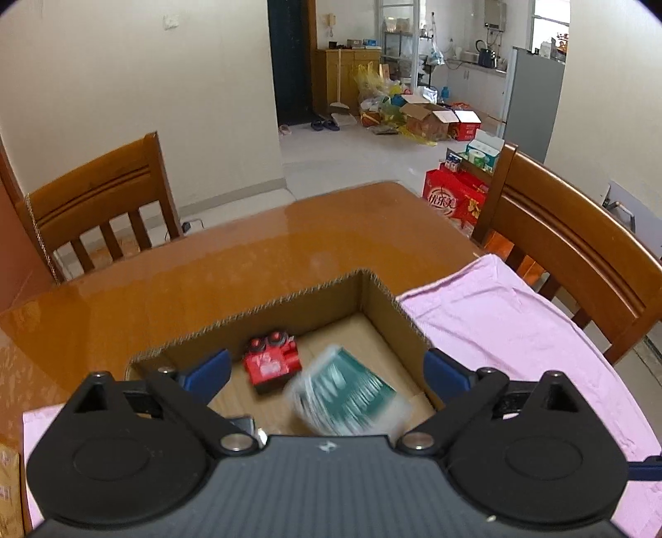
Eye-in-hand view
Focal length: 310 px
| the cardboard box at pixel (291, 300) z distance from camera (m) | 0.3 |
| nearer item, the green-and-white cotton swab tub at pixel (343, 397) vs the red toy at pixel (271, 364) | green-and-white cotton swab tub |
| Distance (the cardboard box at pixel (291, 300), the green-and-white cotton swab tub at pixel (343, 397)) (m) | 0.1 |
| direct distance pixel (454, 206)–the red toy at pixel (271, 364) (m) | 1.5 |
| pixel (239, 164) depth value (m) | 1.9 |
| pixel (546, 142) z-depth (m) | 1.4 |
| range offset pixel (449, 146) behind pixel (509, 127) (m) | 1.1 |
